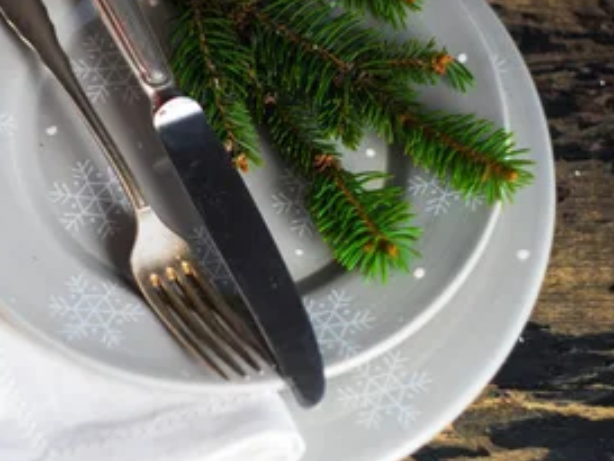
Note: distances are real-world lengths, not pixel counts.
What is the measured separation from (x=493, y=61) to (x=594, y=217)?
0.13 metres

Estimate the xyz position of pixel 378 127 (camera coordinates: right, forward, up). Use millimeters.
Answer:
(36, 634, 52)

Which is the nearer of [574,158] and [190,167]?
[190,167]

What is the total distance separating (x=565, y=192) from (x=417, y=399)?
205 millimetres

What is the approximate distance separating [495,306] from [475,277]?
0.02 metres

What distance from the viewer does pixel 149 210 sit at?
2.01 feet

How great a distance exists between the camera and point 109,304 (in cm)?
59

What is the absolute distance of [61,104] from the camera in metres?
0.64

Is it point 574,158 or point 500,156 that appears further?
point 574,158

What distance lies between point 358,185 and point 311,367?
97mm

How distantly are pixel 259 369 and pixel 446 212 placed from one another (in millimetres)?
127

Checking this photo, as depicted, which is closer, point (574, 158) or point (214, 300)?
point (214, 300)

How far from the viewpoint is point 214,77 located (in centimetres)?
63

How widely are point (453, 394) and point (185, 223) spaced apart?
0.16m

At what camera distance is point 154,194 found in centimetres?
63

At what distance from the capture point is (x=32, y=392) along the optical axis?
577 millimetres

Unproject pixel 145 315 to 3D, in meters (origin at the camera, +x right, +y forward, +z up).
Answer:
(-0.08, 0.59, -0.04)

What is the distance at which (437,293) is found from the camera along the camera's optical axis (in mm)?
602

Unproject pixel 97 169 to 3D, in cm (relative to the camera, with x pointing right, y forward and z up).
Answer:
(-11, 64, 3)

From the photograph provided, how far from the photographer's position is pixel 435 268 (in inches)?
24.1

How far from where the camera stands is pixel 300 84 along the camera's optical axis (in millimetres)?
652
